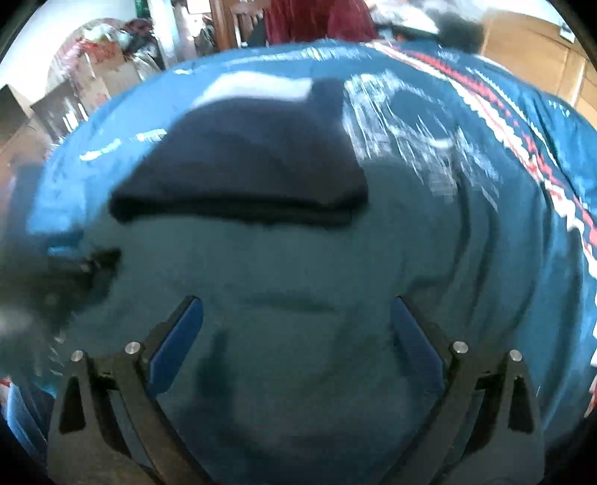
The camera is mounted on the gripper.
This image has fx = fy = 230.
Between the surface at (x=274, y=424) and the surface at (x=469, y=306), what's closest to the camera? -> surface at (x=274, y=424)
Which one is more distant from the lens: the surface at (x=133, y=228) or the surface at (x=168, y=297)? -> surface at (x=133, y=228)
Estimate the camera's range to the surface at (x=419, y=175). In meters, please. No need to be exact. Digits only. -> 0.18
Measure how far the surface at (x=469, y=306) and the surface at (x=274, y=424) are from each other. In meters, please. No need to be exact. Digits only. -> 0.13
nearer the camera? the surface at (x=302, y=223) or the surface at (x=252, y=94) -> surface at (x=302, y=223)
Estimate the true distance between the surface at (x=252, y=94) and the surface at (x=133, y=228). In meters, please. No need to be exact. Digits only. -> 0.25
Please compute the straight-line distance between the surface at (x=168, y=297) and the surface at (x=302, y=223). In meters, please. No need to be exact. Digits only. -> 0.11
